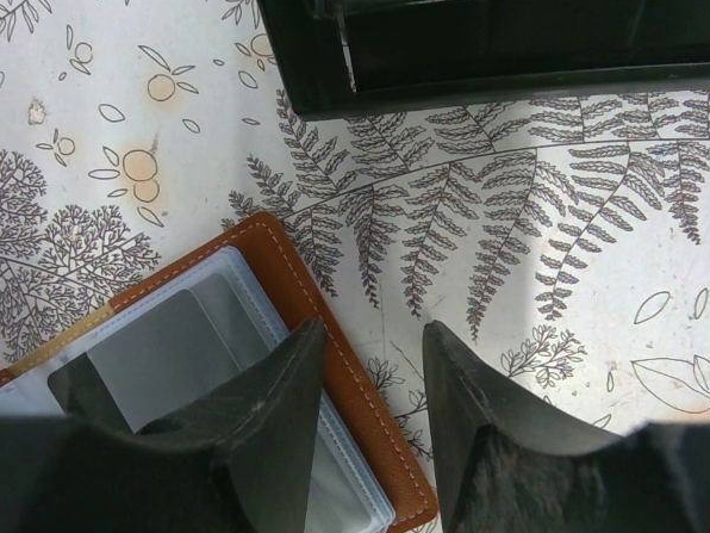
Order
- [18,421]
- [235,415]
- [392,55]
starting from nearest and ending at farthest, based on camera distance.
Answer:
[18,421] → [235,415] → [392,55]

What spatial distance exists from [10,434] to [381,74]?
99 millimetres

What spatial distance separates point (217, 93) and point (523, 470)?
0.454 feet

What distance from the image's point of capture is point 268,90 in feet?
0.497

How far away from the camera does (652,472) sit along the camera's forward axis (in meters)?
0.032

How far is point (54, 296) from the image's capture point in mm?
167

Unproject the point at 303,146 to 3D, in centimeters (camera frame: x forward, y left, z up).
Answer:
(15.2, 1.5, 3.5)

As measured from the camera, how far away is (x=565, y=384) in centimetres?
14.8

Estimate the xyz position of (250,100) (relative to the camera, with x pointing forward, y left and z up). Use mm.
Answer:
(152, 30, 48)

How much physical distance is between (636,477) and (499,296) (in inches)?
4.60

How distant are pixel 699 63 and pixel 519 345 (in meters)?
0.083

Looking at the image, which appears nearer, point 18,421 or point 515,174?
point 18,421

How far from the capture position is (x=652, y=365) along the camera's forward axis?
14.4cm

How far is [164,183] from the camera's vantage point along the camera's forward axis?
0.519ft

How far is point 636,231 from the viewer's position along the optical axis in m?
0.141

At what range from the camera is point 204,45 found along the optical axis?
0.153 metres

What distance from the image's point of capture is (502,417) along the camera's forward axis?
3.05 inches

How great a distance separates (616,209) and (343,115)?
8.1 centimetres

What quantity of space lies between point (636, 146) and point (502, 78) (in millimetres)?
54

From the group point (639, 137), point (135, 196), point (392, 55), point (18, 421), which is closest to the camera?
point (18, 421)

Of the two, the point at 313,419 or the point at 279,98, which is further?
the point at 279,98

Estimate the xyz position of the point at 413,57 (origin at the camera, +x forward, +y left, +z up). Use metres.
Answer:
(0.110, -0.013, 0.045)

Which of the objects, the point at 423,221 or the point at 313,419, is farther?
the point at 423,221
